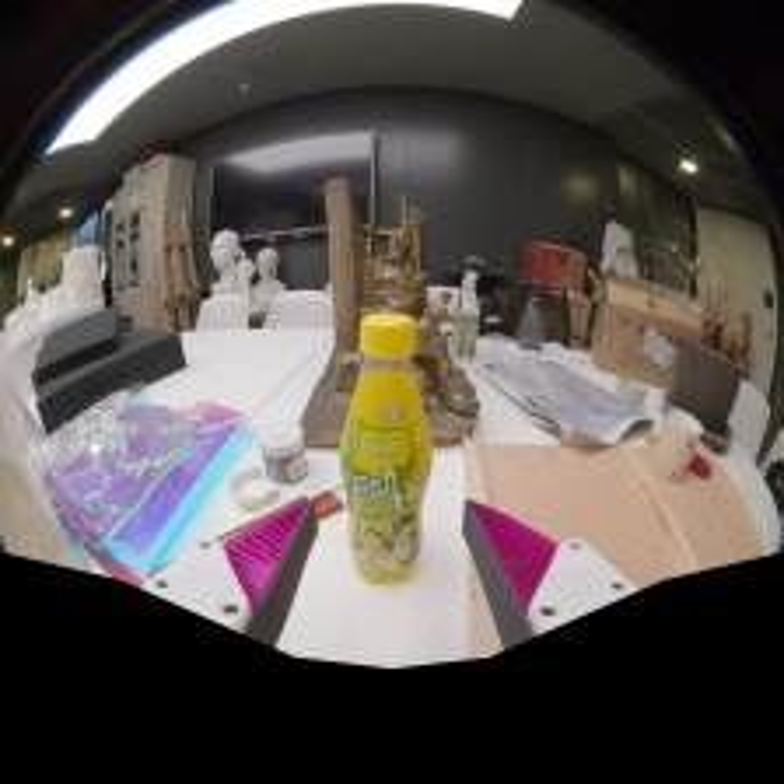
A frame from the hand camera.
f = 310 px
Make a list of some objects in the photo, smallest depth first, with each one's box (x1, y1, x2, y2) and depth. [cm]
1. yellow bottle: [340, 315, 430, 581]; 17.4 cm
2. white bracelet: [228, 466, 280, 511]; 33.3 cm
3. small glass jar: [259, 420, 308, 483]; 33.5 cm
4. wooden board: [326, 178, 364, 350]; 43.1 cm
5. wooden board: [301, 350, 476, 448]; 47.1 cm
6. small glass jar: [616, 374, 648, 410]; 52.6 cm
7. newspaper: [472, 354, 654, 444]; 59.2 cm
8. spray bottle: [455, 270, 480, 357]; 72.5 cm
9. cardboard box: [567, 290, 592, 350]; 166.2 cm
10. cardboard box: [522, 242, 588, 294]; 176.3 cm
11. white plaster bust: [210, 231, 242, 294]; 192.3 cm
12. white plaster bust: [238, 252, 256, 298]; 204.2 cm
13. white plaster bust: [252, 248, 287, 315]; 215.1 cm

